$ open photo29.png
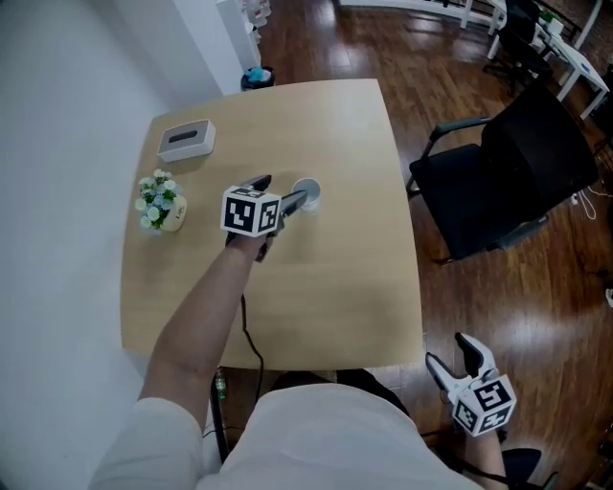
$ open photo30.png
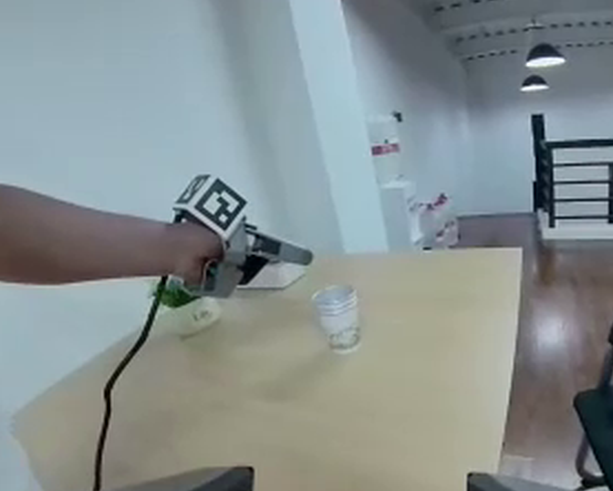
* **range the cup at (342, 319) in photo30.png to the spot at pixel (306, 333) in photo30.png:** 151 mm
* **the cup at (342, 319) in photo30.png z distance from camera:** 520 mm
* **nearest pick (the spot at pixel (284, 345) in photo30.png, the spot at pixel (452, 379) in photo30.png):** the spot at pixel (452, 379) in photo30.png
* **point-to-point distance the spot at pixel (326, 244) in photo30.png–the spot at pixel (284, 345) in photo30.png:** 900 mm
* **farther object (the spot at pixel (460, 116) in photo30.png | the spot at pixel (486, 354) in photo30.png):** the spot at pixel (460, 116) in photo30.png
